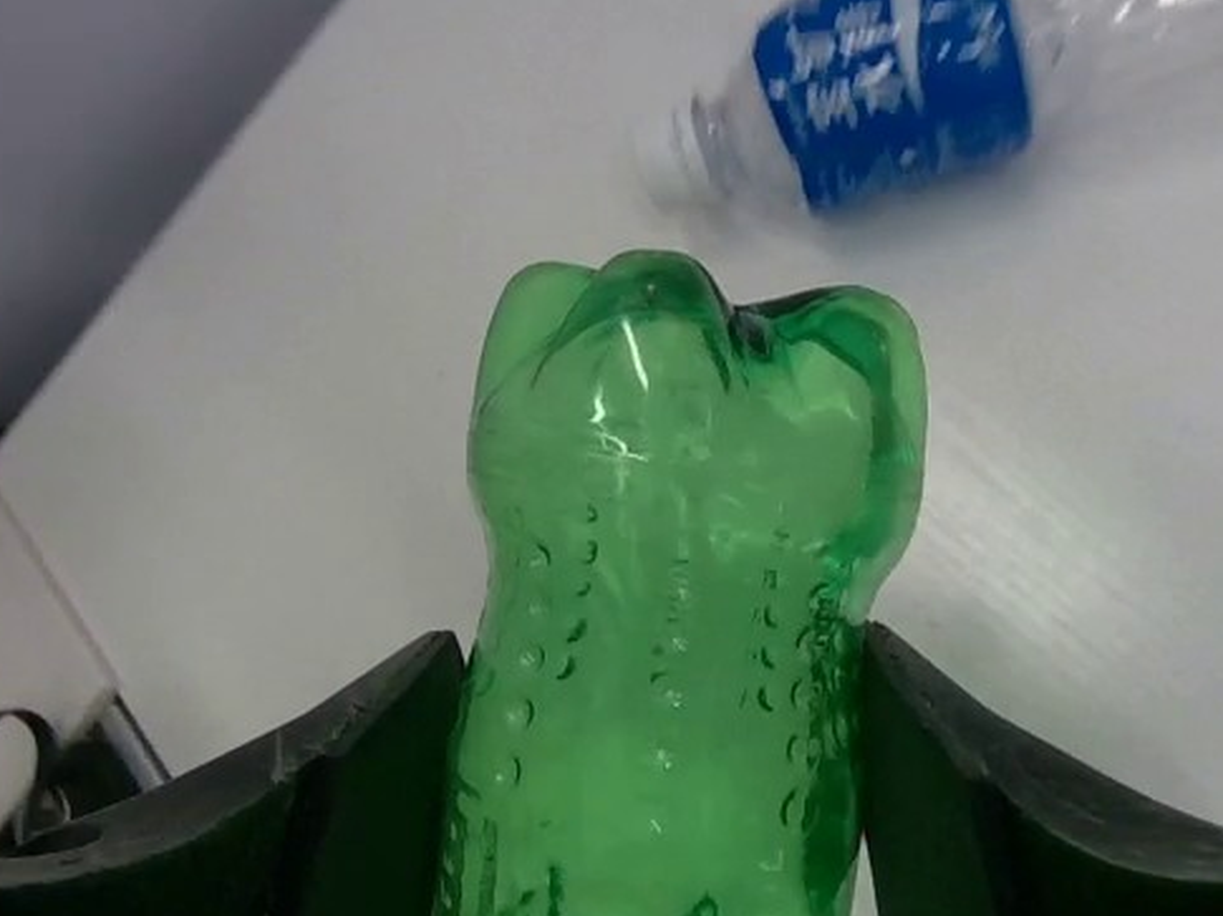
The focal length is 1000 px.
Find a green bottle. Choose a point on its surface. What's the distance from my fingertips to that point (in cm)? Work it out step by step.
Where the fingertips would meet: pixel (658, 654), depth ~ 14.9 cm
Green bottle: pixel (677, 722), depth ~ 10.8 cm
Forward = object depth - fingertip depth = 10.8 - 14.9 = -4.1 cm
Right of the fingertips ~ 0.3 cm
Down from the fingertips ~ 0.2 cm
Distance = sqrt(forward**2 + right**2 + down**2) = sqrt((-4.1)**2 + 0.3**2 + 0.2**2) = 4.1 cm
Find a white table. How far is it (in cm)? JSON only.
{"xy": [387, 341], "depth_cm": 37.2}
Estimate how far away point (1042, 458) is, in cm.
28.4
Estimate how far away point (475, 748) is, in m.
0.113
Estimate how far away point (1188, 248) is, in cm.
28.1
